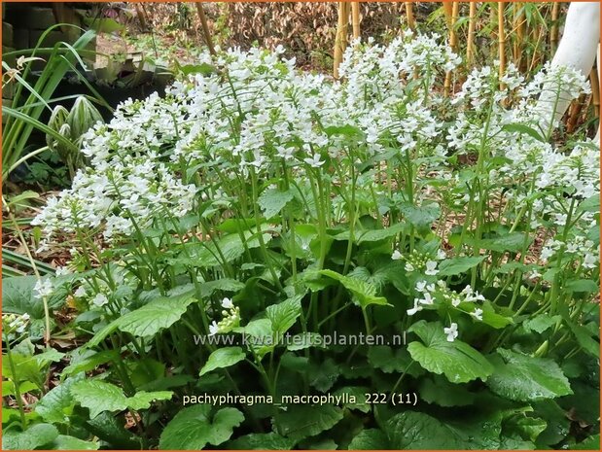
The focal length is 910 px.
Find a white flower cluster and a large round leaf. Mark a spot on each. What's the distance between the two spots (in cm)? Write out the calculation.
White flower cluster: pixel (226, 318), depth ≈ 76.3 cm
Large round leaf: pixel (446, 355), depth ≈ 75.3 cm
Offset across the image ≈ 18.6 cm
Depth offset = 76.3 - 75.3 = 1.0 cm
Distance = √(offset across the image² + depth offset²) = √(18.6² + 1.0²) = 18.6 cm
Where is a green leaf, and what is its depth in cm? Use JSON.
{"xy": [148, 318], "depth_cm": 77.5}
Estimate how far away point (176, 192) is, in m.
0.789
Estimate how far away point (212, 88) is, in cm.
81.2
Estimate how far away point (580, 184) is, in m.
0.779
